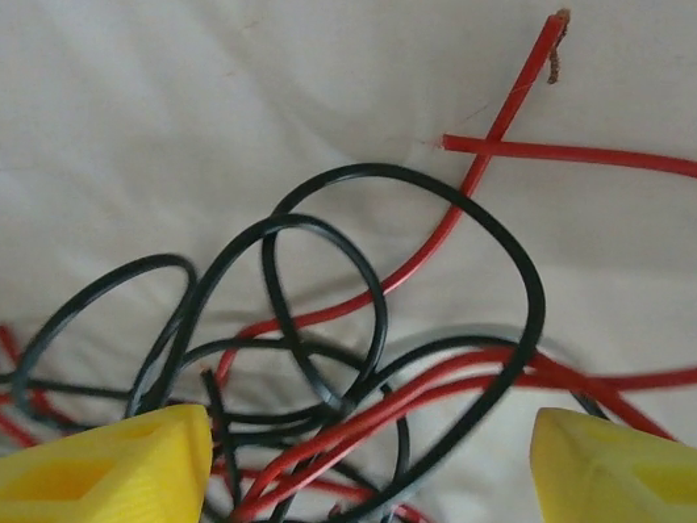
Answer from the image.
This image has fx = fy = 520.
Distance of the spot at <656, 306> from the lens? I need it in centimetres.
~11.9 centimetres
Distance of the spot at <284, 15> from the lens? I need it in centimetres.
~11.4 centimetres
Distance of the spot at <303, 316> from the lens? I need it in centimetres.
~13.9 centimetres
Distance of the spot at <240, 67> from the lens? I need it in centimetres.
~12.0 centimetres
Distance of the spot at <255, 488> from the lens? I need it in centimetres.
~14.0 centimetres
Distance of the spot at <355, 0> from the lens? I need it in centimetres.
~11.0 centimetres
